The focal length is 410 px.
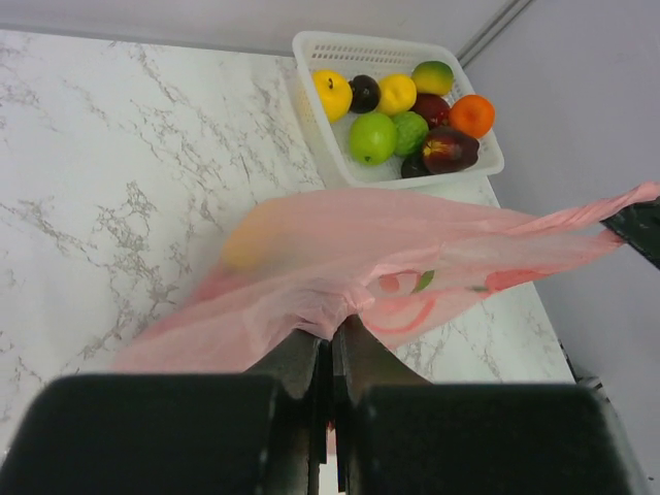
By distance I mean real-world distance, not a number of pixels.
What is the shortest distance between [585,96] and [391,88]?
35.4 centimetres

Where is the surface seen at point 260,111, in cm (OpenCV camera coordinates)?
(-11.8, -21.5, 63.1)

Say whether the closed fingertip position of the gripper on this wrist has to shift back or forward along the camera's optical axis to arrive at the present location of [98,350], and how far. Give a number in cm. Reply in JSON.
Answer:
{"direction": "forward", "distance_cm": 27.7}

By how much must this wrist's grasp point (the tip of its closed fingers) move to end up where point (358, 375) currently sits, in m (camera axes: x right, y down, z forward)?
(0.006, 0.005, -0.073)

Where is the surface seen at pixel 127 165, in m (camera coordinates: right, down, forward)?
(-0.264, -0.106, 0.507)

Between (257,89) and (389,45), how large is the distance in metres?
0.233

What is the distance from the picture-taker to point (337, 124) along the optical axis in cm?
68.5

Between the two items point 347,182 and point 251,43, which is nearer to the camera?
point 347,182

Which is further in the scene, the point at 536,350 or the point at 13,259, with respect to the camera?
the point at 536,350

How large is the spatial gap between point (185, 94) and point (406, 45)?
0.377 metres

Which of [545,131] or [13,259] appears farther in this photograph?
[545,131]

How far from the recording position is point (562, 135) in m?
0.766

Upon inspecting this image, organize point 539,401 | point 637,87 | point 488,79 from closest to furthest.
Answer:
point 539,401
point 637,87
point 488,79

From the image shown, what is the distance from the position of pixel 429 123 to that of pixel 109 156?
507 mm

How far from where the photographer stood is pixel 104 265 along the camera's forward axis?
1.499 ft

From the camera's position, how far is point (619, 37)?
66.4 centimetres

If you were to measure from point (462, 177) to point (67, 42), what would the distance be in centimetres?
58.6

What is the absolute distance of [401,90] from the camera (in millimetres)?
698

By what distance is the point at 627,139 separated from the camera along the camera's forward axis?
680 millimetres

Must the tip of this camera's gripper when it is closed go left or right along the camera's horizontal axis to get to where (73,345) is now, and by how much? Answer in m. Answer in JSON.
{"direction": "left", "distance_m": 0.273}

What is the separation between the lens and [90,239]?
45.9 cm

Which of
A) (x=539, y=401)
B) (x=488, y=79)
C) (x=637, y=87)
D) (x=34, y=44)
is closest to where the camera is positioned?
(x=539, y=401)

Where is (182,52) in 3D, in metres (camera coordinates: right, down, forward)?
(-0.231, -0.296, 0.602)

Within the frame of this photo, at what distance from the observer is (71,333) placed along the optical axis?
16.56 inches

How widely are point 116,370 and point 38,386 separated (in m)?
0.069

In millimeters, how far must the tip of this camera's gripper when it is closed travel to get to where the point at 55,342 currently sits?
397

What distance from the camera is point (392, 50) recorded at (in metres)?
0.681
